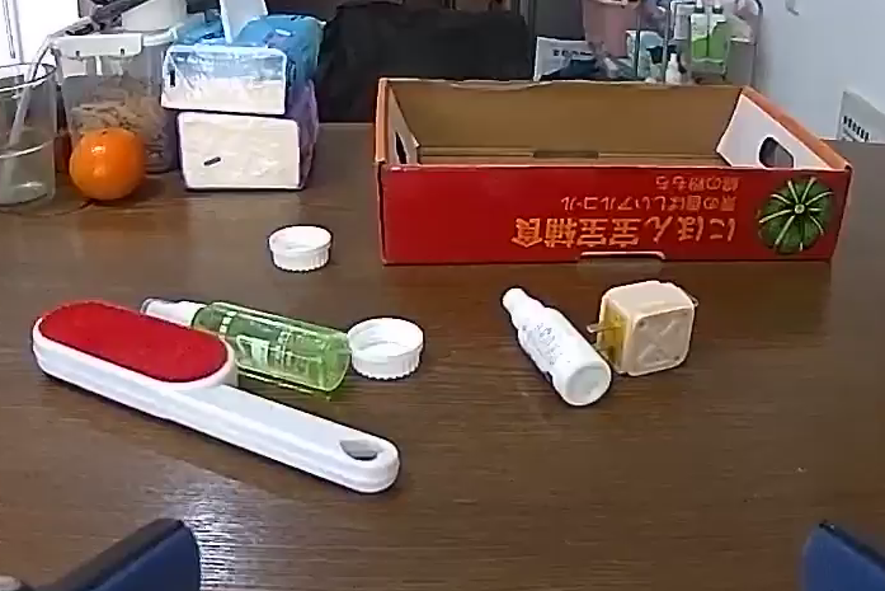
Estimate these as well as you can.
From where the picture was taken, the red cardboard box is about 60.5cm away.
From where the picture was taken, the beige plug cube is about 50.4cm away.
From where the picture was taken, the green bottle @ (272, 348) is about 48.7cm away.
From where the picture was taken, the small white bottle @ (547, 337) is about 50.5cm away.
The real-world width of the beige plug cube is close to 5.2cm.
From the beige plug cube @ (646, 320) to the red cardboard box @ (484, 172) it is 16.3cm.
